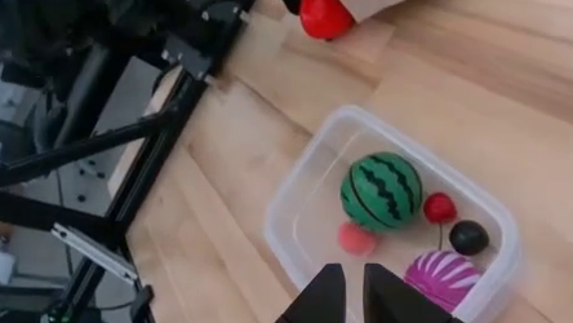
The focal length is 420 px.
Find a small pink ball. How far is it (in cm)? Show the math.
Pixel: (356, 239)
Edge pixels: (338, 231), (372, 250)
Apparent span = √((372 - 338)² + (250 - 231)²) = 39 px
Physical span ≈ 3.2 cm
Depth = focal length × physical span / apparent span = 420 × 3.2 / 39 = 34.5 cm
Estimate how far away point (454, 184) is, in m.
0.23
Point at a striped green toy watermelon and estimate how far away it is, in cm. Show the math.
Pixel: (382, 194)
Edge pixels: (341, 202), (420, 182)
Apparent span = √((420 - 341)² + (202 - 182)²) = 81 px
Physical span ≈ 5.8 cm
Depth = focal length × physical span / apparent span = 420 × 5.8 / 81 = 30.1 cm
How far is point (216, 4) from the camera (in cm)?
64.3
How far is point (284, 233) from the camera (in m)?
0.34
